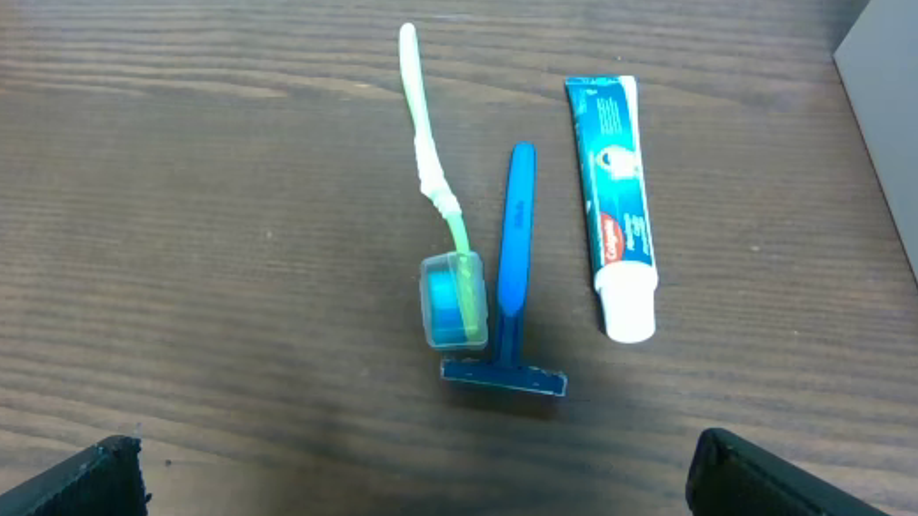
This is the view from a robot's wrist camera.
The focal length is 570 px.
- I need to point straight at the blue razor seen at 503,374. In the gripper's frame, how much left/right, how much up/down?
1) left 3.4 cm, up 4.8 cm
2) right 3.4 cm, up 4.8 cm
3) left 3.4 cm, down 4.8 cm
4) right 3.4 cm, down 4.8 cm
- 4) right 3.4 cm, down 4.8 cm
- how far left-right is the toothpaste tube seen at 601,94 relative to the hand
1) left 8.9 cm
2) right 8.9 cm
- 2) right 8.9 cm
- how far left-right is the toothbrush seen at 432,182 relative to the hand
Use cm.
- right 1.3 cm
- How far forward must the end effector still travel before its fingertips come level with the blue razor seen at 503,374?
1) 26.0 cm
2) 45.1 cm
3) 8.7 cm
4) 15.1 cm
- 3) 8.7 cm
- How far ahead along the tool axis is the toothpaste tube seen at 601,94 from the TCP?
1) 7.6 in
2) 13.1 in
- 1) 7.6 in
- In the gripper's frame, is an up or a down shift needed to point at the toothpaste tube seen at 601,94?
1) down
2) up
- 2) up
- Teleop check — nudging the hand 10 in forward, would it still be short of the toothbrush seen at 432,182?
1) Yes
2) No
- 2) No
